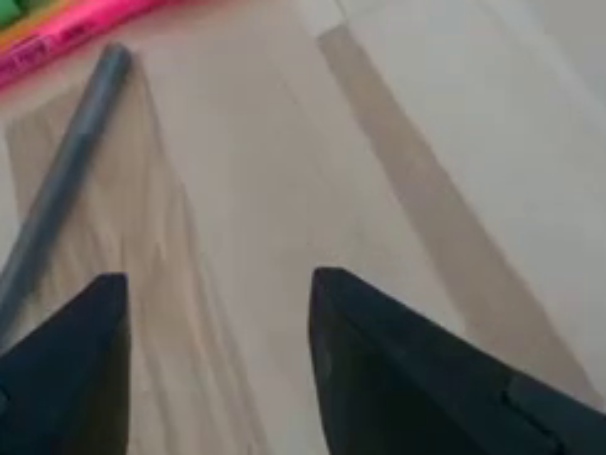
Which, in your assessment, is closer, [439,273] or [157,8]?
[439,273]

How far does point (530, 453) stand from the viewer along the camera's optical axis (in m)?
0.066

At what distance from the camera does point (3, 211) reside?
0.208m

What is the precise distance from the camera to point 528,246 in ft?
0.538

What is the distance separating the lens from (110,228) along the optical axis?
19.5 centimetres

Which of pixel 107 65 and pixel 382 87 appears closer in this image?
pixel 382 87

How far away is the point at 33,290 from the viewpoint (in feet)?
0.637

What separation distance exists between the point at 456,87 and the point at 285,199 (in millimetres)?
44

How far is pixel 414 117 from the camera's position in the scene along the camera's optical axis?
18.3 centimetres

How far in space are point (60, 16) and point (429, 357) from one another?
175mm

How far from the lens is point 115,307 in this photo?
0.091m

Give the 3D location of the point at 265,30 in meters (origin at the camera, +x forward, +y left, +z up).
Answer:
(0.206, 0.010, 0.051)

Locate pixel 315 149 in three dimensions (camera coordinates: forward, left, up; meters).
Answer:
(0.187, -0.002, 0.018)

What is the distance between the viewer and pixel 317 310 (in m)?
0.105

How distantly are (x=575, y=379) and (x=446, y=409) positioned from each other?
8.7 cm

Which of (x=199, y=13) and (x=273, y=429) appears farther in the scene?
(x=199, y=13)

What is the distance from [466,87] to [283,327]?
66mm

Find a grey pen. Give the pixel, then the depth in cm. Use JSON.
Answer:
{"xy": [38, 213], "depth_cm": 20.1}
